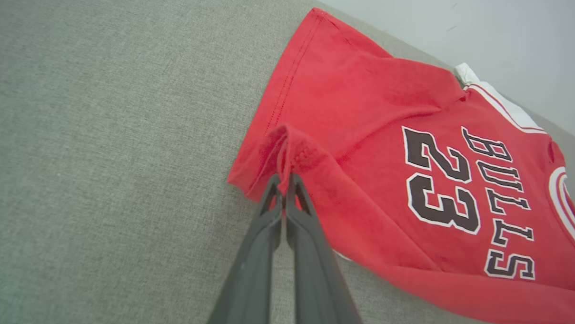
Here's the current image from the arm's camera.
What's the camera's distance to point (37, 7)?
Approx. 15.9 cm.
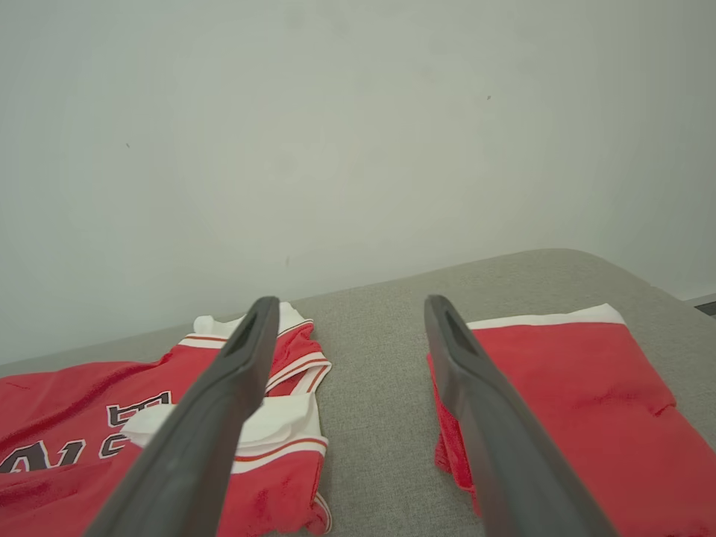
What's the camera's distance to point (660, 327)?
Approx. 32.3 cm.
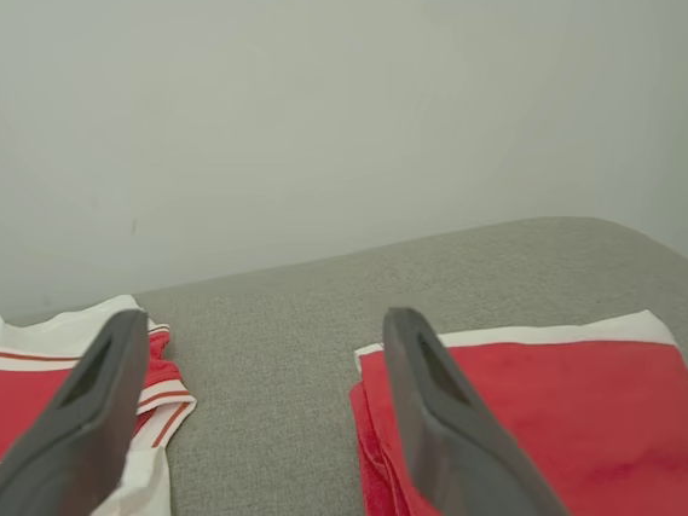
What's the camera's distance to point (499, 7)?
Approx. 59.3 cm.
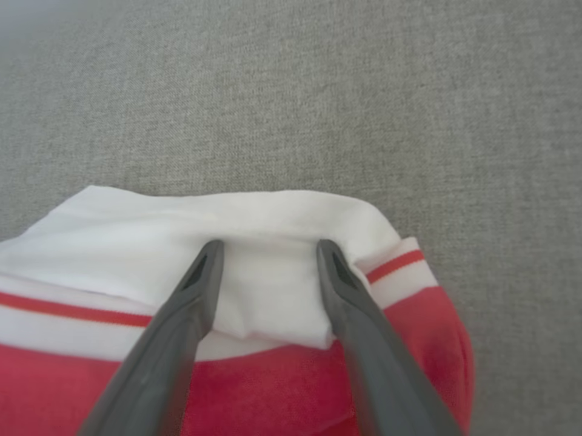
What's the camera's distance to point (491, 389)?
Approx. 8.6 cm.
